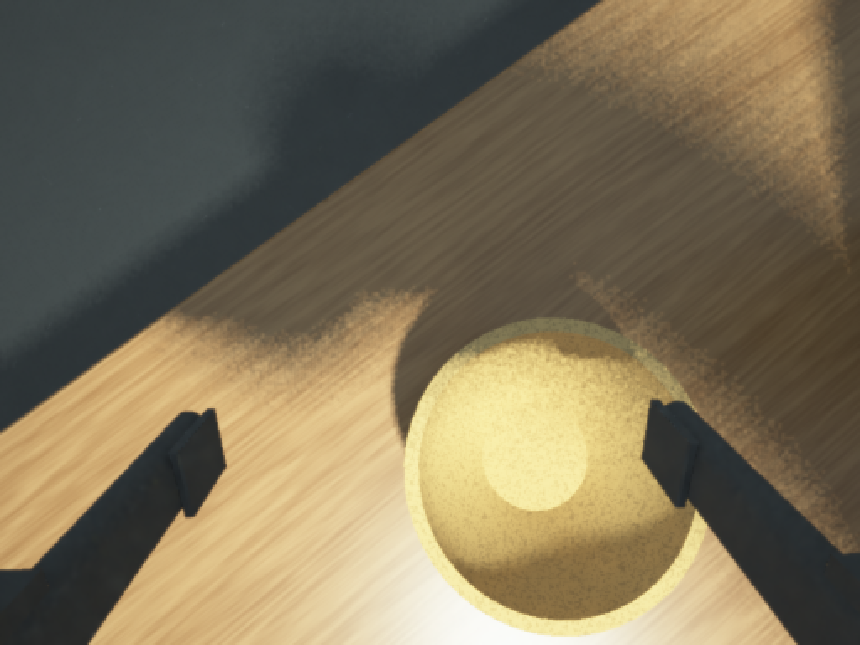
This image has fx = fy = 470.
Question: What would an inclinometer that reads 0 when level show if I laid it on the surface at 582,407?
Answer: 47 degrees

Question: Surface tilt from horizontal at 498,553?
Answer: 53 degrees

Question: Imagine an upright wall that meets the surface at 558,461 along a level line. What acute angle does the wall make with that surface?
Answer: 90 degrees

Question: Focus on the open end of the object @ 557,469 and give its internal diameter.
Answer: 0.091 m

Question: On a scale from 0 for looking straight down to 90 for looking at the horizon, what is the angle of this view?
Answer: 9 degrees

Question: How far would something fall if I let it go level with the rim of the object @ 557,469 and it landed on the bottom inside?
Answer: 0.035 m

